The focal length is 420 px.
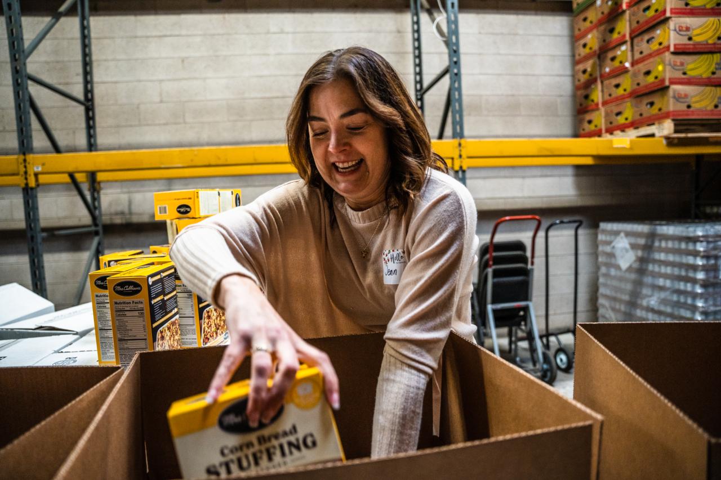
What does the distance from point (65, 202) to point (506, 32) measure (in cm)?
425

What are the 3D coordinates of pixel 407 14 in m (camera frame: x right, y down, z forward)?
(0.42, -2.03, 3.82)

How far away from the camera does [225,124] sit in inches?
148

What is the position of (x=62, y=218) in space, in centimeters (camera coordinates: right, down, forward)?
(-259, -19, 370)

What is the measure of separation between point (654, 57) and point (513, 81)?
3.81ft

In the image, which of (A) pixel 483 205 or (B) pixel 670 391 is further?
(A) pixel 483 205

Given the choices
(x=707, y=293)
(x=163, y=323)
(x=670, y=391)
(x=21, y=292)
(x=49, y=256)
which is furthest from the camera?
(x=49, y=256)

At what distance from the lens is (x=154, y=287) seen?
1.17 m

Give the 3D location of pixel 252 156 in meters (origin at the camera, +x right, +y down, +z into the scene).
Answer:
(-0.75, -0.57, 2.92)

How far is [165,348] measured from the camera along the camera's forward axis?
48.8 inches

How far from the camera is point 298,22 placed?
12.3ft

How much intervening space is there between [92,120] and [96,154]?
1.03 m

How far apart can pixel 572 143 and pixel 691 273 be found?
1236mm

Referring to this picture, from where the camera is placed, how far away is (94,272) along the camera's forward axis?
120 cm

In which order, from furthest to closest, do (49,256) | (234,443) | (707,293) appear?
1. (49,256)
2. (707,293)
3. (234,443)

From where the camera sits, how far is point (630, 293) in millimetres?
3469

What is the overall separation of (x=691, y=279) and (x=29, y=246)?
460 centimetres

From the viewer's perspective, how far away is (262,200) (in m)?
1.02

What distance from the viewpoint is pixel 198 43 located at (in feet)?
12.1

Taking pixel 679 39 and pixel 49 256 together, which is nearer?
pixel 679 39

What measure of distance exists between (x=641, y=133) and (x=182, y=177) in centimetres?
365

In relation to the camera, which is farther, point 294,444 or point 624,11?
point 624,11

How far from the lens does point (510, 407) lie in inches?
25.5
